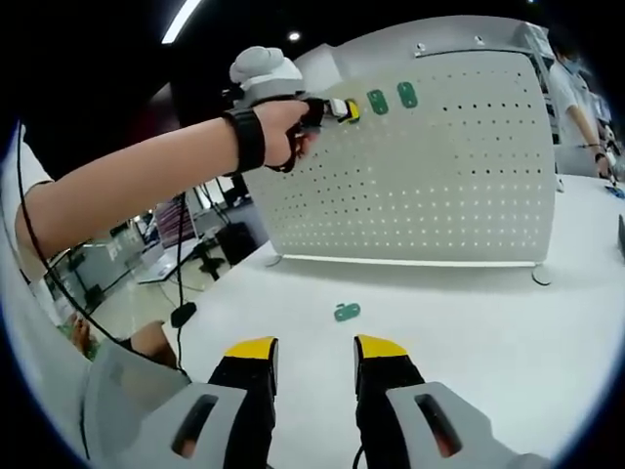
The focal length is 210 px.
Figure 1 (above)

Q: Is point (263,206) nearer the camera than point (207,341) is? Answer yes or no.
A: no
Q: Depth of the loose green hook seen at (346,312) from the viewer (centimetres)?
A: 32.4
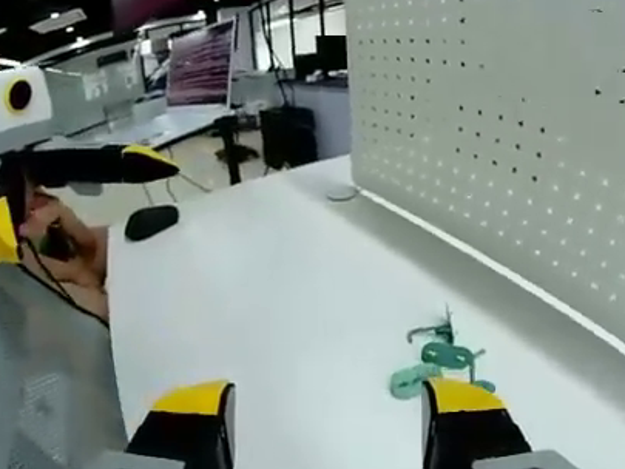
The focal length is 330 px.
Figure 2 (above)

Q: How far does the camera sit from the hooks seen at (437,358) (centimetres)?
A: 24.8
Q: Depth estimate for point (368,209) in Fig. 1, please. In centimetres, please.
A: 39.1
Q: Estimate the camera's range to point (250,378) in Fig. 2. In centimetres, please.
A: 25.8
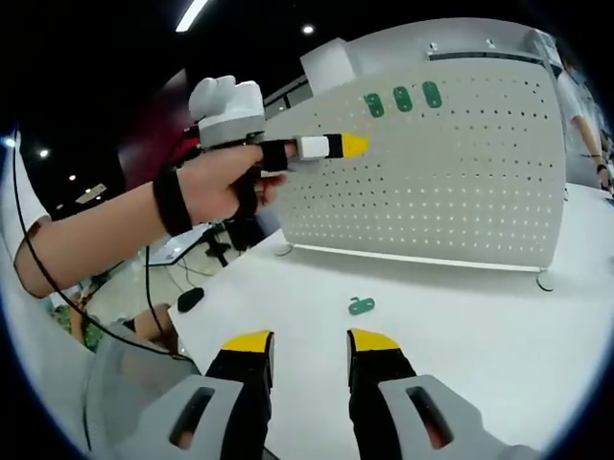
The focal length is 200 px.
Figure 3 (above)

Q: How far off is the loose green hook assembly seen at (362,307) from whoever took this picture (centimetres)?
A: 31.4
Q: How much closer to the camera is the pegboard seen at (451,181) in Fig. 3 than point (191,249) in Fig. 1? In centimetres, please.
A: 44.8
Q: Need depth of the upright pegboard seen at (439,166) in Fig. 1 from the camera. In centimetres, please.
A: 27.0
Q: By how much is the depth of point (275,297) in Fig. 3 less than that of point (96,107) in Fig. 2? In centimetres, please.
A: 388.5
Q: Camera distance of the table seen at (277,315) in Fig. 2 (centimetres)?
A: 32.4
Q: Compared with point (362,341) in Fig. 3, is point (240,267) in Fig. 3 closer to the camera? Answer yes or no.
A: no
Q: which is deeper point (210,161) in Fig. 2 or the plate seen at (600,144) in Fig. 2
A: point (210,161) in Fig. 2
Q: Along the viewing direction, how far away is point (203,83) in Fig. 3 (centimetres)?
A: 12.6
